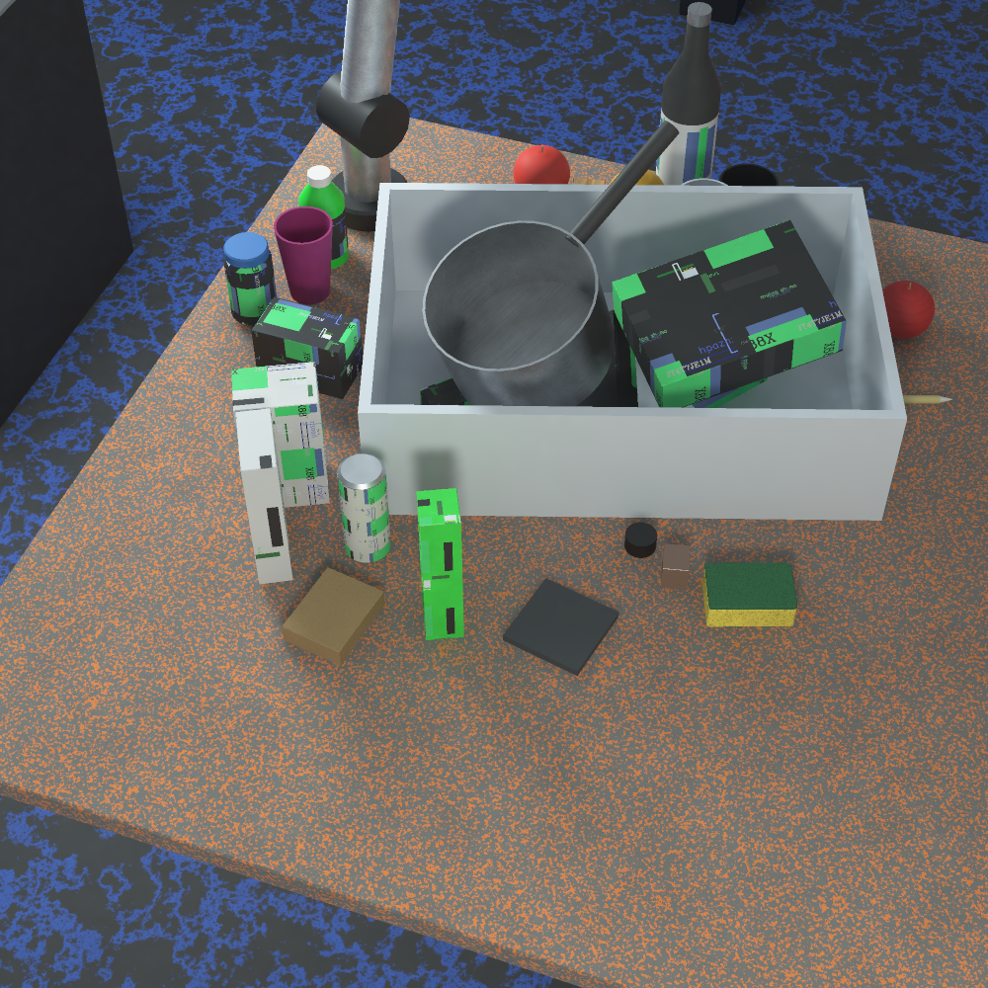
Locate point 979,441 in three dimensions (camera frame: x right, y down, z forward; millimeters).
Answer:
(588, -64, 2119)

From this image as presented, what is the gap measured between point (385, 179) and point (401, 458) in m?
0.545

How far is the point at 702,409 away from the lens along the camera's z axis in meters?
1.918

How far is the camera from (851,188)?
2172 mm

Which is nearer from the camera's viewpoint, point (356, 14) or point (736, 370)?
point (736, 370)

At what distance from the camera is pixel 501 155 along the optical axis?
98.05 inches

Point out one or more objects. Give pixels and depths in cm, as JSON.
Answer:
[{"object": "cup", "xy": [305, 252], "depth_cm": 220.4}, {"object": "pen", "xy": [924, 399], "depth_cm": 215.4}]

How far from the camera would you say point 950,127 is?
399.1cm

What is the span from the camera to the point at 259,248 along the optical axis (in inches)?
85.99

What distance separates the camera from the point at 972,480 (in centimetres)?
207.6

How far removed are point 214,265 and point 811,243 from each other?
1.770 m

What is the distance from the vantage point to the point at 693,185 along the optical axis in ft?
7.497

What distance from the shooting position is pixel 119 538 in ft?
6.624

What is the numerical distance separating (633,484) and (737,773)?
0.365 meters

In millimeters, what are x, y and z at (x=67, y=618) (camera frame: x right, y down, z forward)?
(-473, 139, 1942)

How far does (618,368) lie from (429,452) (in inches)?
10.09

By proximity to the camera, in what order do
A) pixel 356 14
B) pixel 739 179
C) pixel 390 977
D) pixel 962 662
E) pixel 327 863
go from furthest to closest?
pixel 390 977 > pixel 739 179 > pixel 356 14 > pixel 962 662 > pixel 327 863

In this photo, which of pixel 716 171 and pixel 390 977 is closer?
pixel 390 977
